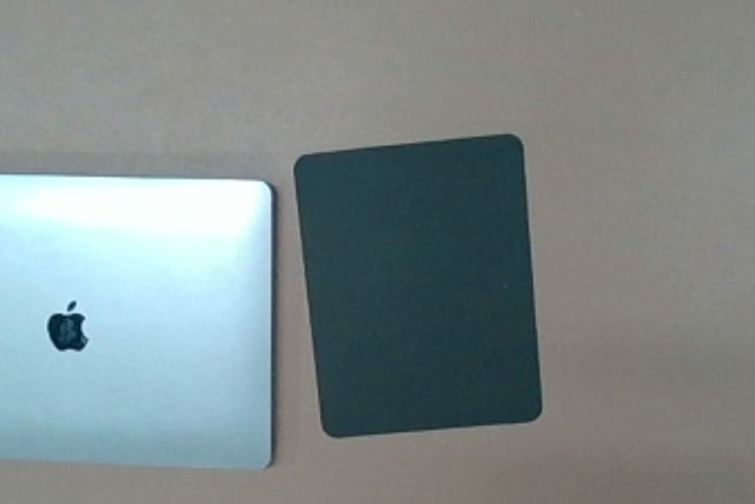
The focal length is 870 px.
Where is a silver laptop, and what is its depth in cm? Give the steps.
Pixel: (57, 316)
Endpoints: (62, 459), (68, 177)
Span in pixels = sqrt((68 - 62)^2 + (459 - 177)^2) = 282 px
Real span: about 20.8 cm
Depth = focal length * real span / span in pixels = 870 * 20.8 / 282 = 64.2 cm
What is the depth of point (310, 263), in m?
0.627
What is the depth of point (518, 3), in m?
0.598
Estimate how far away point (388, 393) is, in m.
0.641
